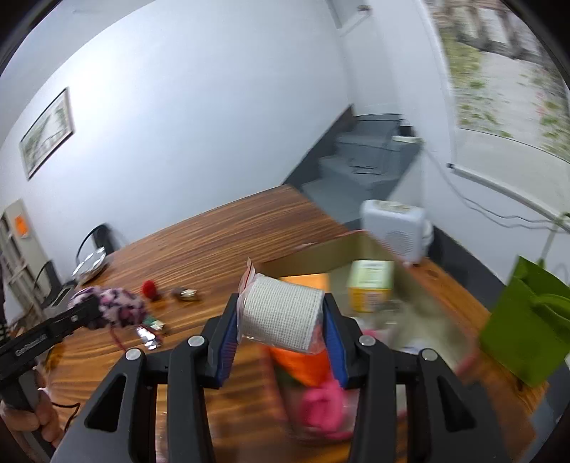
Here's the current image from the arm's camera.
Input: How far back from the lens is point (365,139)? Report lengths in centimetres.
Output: 147.0 cm.
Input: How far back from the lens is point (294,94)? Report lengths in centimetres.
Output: 158.0 cm.
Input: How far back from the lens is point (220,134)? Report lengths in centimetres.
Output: 165.4 cm.
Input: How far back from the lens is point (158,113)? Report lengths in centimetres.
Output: 144.1 cm.
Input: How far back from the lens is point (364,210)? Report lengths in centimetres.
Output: 71.4 cm.
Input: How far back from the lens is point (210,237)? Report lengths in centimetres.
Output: 58.9 cm.
